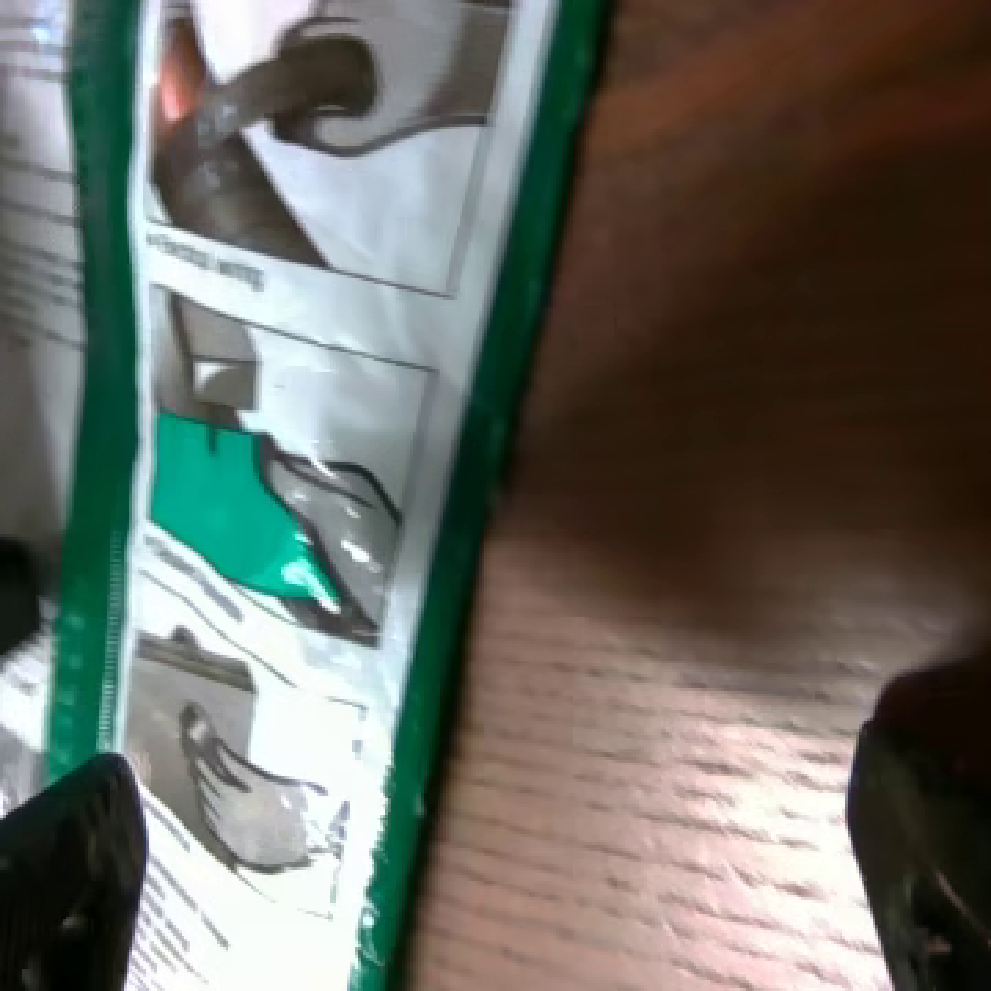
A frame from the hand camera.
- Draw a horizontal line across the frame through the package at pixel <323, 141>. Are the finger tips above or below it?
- below
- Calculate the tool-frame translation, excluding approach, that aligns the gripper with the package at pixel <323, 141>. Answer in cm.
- left by 2.0 cm, then up by 6.4 cm
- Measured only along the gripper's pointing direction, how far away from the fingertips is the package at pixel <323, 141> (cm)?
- 5.0 cm
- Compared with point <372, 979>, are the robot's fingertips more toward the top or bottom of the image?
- top
